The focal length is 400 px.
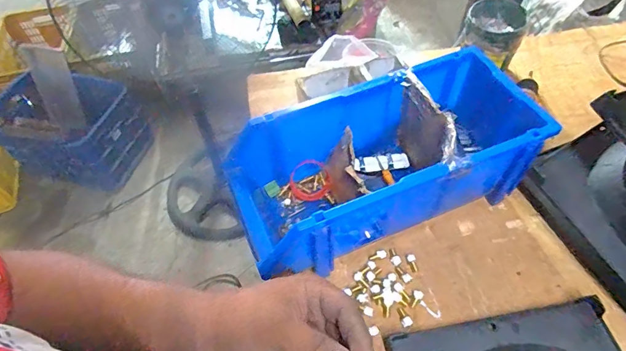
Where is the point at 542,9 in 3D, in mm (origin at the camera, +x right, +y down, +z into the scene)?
(687, -498, 1187)

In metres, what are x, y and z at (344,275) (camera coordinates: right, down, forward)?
(0.048, 0.153, 0.607)

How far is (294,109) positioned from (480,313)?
0.41m

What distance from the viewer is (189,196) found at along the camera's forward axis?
162.7 cm

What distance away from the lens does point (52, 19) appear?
195.8 cm

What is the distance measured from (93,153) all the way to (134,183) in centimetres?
21.7

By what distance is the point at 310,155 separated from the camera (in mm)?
672

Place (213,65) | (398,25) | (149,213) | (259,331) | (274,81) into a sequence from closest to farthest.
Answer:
(259,331) → (274,81) → (149,213) → (213,65) → (398,25)

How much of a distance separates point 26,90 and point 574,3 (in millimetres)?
2137

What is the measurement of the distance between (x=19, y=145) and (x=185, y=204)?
2.460ft

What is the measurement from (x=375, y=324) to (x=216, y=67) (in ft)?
5.31

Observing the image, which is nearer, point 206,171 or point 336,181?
point 336,181

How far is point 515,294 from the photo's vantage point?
59.1 centimetres

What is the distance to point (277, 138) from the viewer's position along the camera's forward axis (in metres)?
0.62

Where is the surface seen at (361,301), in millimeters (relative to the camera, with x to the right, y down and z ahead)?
(71, 185, 580)

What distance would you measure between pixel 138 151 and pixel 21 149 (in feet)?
1.48

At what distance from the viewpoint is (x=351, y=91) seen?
604 millimetres

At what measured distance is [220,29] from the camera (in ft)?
6.71

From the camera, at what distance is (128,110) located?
1742 millimetres

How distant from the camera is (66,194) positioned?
1801 mm

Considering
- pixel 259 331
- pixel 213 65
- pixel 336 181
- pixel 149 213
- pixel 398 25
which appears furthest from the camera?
pixel 398 25

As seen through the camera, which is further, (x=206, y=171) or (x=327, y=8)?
(x=327, y=8)

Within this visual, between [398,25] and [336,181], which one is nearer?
[336,181]
